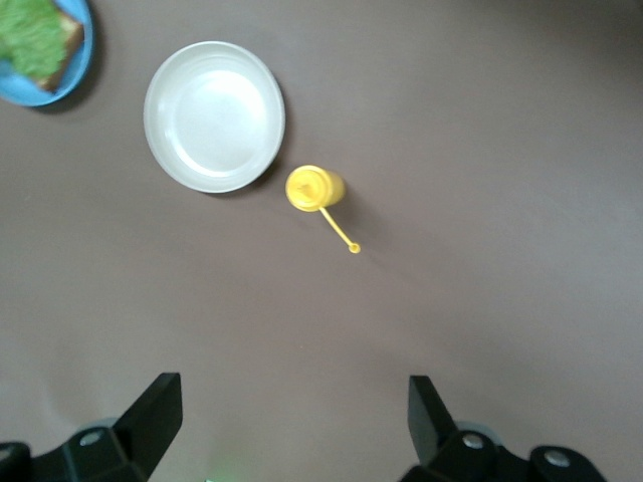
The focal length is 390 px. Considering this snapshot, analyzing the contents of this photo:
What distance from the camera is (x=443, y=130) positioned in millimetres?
504

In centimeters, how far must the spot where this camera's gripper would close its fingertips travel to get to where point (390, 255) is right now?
39.2

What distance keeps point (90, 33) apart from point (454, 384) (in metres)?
0.71

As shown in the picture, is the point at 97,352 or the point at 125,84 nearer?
the point at 125,84

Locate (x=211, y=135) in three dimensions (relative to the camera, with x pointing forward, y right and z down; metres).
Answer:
(0.549, -0.159, -0.152)

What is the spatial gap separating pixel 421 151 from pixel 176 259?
39.3cm

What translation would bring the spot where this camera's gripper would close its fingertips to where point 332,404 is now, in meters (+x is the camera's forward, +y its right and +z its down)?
(0.426, 0.023, 0.186)

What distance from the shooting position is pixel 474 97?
493mm

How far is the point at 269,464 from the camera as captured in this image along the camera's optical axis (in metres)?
0.62

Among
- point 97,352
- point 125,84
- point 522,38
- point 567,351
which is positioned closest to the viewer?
point 522,38

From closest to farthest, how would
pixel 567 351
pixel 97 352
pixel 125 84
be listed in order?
pixel 567 351
pixel 125 84
pixel 97 352

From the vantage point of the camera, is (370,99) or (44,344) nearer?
(370,99)

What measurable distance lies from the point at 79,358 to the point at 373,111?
0.62 m

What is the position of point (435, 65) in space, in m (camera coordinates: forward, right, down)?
(0.495, 0.143, -0.226)

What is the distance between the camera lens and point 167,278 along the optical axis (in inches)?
23.70

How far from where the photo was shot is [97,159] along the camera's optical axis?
1.936ft

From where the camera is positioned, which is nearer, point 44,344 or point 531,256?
point 531,256

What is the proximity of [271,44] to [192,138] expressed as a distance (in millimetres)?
170

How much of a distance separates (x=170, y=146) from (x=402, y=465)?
586 millimetres

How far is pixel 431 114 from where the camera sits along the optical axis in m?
0.50

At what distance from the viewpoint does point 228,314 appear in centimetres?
59.5

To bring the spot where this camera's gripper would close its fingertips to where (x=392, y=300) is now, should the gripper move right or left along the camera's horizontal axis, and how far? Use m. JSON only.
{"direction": "right", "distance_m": 0.107}

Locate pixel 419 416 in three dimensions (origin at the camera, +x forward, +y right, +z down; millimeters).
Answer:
(130, 32, 59)

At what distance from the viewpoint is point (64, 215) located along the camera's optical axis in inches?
24.18

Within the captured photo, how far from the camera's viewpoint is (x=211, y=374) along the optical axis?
24.24 inches

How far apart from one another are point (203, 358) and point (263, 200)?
0.27 metres

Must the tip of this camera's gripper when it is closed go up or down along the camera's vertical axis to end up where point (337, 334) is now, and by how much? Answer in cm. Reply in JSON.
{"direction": "down", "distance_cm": 7.6}
